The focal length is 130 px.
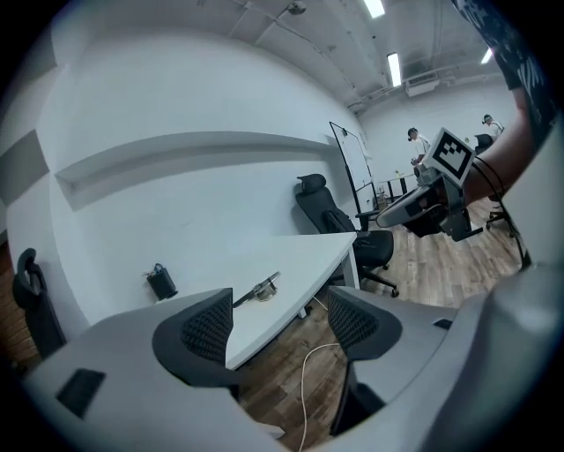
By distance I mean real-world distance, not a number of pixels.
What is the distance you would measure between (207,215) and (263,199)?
1.599 feet

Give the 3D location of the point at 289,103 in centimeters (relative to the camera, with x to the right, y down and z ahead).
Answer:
(8.1, -147.3, 128.8)

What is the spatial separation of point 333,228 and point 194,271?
1.183m

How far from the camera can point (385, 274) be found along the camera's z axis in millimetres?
1301

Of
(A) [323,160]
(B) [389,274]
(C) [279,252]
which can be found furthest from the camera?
(A) [323,160]

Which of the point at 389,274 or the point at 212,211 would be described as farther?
the point at 389,274

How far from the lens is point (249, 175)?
41.76 inches

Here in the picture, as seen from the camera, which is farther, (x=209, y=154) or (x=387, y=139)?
(x=387, y=139)

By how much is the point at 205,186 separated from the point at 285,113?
1.166 meters

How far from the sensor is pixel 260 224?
1.072m

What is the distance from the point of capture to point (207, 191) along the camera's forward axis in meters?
0.830

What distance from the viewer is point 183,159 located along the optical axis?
0.730m

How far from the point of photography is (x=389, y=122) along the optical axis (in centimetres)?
330.0

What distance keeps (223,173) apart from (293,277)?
0.885 m

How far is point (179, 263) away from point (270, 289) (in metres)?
0.660

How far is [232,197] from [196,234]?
0.365 meters

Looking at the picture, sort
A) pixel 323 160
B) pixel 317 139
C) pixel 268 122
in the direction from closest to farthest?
pixel 268 122 < pixel 317 139 < pixel 323 160

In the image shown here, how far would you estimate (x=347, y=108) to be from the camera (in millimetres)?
3427

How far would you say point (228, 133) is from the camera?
31.64 inches

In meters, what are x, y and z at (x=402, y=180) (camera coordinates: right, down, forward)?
(3.282, -1.215, 2.829)

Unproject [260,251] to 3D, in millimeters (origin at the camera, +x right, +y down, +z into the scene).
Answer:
(-143, 169, 829)

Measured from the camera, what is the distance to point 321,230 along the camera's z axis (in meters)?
1.202

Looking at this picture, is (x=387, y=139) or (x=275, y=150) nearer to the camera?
(x=275, y=150)
